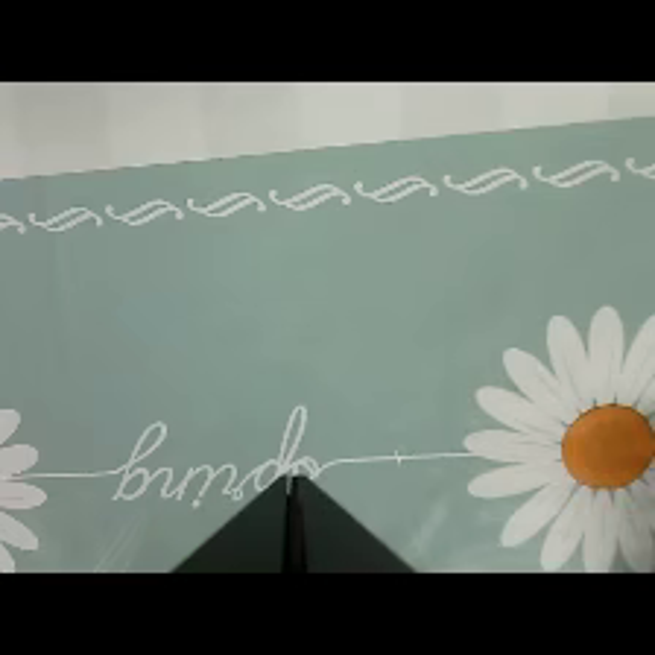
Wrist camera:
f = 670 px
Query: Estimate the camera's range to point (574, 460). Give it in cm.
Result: Depth: 28.9 centimeters.
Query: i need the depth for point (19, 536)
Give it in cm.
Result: It's roughly 33.0 centimeters from the lens.
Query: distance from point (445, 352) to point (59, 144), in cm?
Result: roughly 18.8 centimeters
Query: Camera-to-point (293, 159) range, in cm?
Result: About 27.8 centimeters from the camera.
